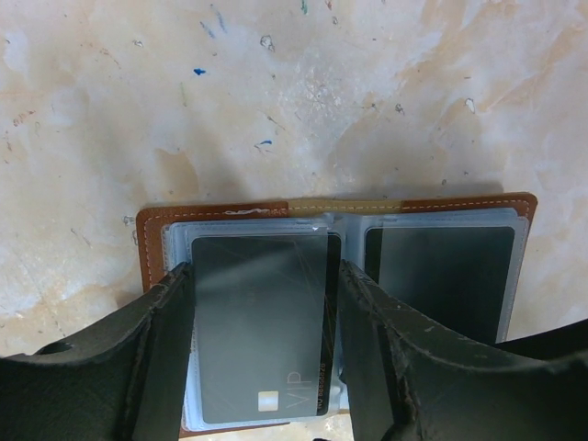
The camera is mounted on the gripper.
The 3D distance between the surface at (351, 113) and the surface at (570, 112) comes to ten centimetres.
The 3D distance between the surface at (269, 322) and the surface at (395, 200) comes to seven centimetres.
The 3D distance between the surface at (112, 157) and the surface at (530, 28) comes to seventeen centimetres.
From the viewpoint of this photo, the surface at (530, 28) is sixteen centimetres away.
